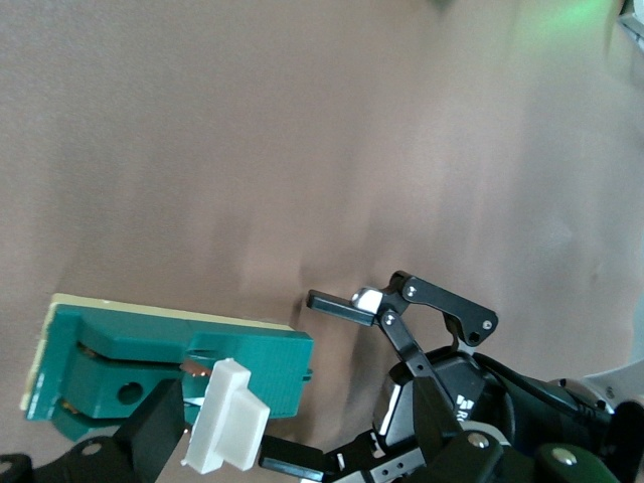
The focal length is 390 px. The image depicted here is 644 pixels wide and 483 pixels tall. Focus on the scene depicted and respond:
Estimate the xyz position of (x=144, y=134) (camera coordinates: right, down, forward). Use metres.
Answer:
(-0.081, -0.049, 0.175)

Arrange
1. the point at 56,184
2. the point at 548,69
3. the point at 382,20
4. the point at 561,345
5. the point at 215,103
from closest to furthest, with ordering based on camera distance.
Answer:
the point at 56,184 → the point at 215,103 → the point at 382,20 → the point at 548,69 → the point at 561,345

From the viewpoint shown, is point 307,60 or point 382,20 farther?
point 382,20

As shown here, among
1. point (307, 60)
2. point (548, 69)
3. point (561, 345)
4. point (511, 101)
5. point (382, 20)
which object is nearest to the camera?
point (307, 60)

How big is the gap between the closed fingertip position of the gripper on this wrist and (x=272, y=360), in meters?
0.03

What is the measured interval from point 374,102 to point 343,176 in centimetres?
5.4

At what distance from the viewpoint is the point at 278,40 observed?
0.21 m

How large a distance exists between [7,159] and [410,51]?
0.23 metres

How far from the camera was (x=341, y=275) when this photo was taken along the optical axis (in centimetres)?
24.7

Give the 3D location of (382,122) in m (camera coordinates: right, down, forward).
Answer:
(0.038, -0.079, 0.253)

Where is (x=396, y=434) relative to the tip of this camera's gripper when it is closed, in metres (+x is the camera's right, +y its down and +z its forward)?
(0.050, 0.043, 0.045)

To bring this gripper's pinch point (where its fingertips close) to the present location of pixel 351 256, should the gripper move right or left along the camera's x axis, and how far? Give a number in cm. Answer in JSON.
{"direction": "right", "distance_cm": 2.8}

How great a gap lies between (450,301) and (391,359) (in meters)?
0.09

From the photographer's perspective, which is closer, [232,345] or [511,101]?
[232,345]

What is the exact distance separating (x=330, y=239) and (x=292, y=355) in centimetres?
7.6

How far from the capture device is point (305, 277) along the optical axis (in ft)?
0.76

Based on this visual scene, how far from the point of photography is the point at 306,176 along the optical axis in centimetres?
22.5

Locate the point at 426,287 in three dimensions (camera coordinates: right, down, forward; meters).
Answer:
(0.054, 0.024, 0.209)

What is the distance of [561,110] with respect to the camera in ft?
1.24

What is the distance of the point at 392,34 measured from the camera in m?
0.25

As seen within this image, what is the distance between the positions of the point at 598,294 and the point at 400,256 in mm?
341

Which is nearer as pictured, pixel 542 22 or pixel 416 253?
pixel 416 253

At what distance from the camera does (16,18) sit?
14.7 centimetres

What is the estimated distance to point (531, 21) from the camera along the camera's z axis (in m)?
0.34

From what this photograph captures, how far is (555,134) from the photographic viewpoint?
0.38 metres

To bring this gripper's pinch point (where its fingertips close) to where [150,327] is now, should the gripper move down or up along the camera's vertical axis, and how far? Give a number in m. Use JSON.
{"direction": "up", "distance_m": 0.026}

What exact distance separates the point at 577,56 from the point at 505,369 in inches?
13.50
